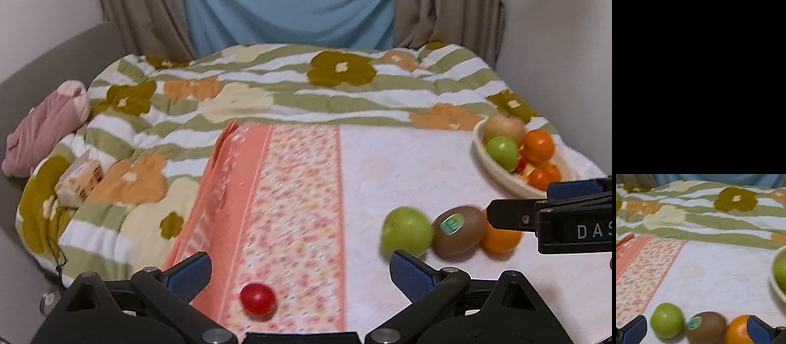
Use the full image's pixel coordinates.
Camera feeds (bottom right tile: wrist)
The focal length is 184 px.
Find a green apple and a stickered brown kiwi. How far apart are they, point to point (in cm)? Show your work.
Green apple: pixel (667, 324), depth: about 25.4 cm
Stickered brown kiwi: pixel (706, 327), depth: about 23.7 cm
Gap across the image: about 5.4 cm
Depth gap = 25.4 - 23.7 = 1.7 cm
Distance = sqrt(gap across the image^2 + depth gap^2) = sqrt(5.4^2 + 1.7^2) = 5.7 cm
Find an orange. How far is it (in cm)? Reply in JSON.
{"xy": [740, 336], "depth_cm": 22.3}
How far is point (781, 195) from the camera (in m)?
1.00
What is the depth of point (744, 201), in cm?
90.7
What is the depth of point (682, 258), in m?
0.42
